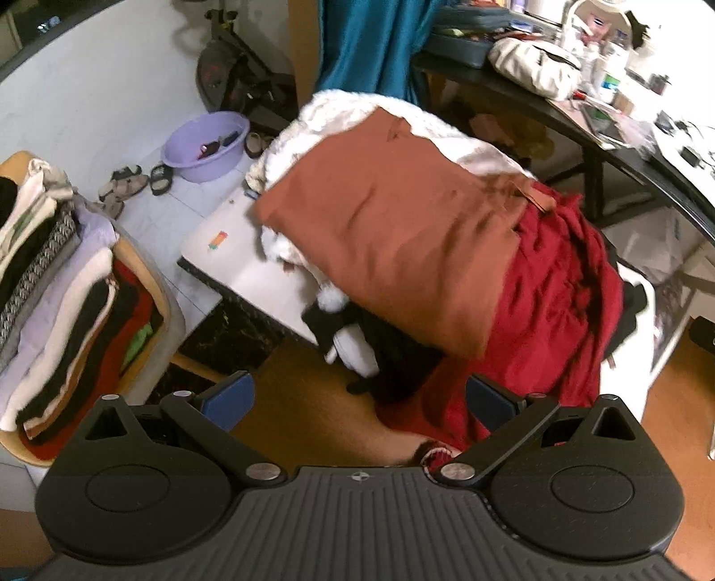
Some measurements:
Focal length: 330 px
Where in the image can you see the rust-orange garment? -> (402, 237)
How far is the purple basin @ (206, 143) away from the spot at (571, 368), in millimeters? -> 1792 millimetres
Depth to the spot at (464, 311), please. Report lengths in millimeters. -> 387 millimetres
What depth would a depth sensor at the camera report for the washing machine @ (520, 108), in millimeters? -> I don't see the washing machine anywhere in the frame.
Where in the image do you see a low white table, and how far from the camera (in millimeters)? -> (250, 277), 578 millimetres
